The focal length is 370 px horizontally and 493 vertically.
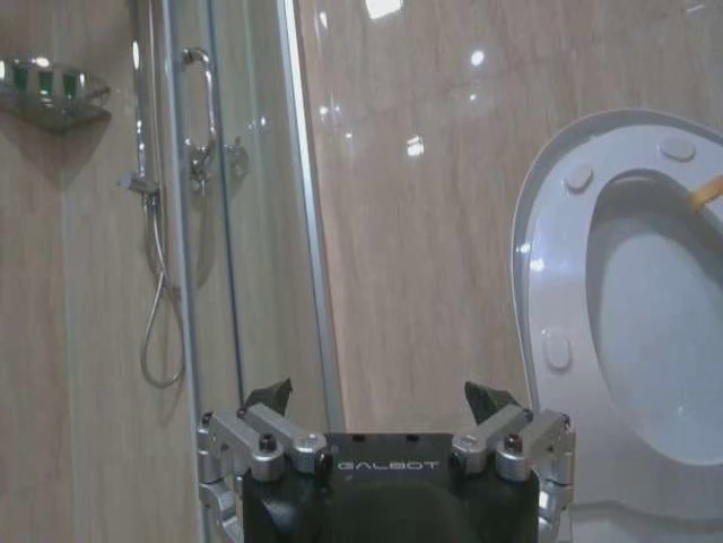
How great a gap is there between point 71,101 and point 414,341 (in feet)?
3.784

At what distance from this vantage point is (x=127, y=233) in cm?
111.0

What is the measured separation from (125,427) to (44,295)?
1.301 feet

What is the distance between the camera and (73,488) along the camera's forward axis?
108.4cm

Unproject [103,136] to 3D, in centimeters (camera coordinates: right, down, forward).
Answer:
(-83.0, -34.0, 118.1)

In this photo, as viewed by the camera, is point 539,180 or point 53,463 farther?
point 53,463

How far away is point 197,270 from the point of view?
53.3 cm

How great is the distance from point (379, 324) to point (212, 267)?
0.441m

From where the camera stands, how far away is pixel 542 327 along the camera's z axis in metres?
0.496

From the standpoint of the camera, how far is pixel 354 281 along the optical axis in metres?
0.930

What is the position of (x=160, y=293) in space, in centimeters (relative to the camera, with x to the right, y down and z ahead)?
(-56.6, 3.5, 103.6)

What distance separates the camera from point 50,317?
43.70 inches

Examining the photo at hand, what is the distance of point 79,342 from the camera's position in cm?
112.6

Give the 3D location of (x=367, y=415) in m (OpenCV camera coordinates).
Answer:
(0.014, 0.246, 0.872)

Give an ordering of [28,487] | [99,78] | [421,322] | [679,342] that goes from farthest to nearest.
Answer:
[99,78], [28,487], [421,322], [679,342]

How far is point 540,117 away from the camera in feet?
2.814

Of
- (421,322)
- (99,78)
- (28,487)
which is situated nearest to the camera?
(421,322)

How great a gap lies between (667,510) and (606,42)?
0.766 m

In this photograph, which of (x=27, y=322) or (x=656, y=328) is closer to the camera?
(x=656, y=328)

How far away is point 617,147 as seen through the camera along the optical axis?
54.9 cm

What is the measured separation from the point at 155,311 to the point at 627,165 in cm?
112.1

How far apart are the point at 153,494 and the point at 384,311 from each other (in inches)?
29.21
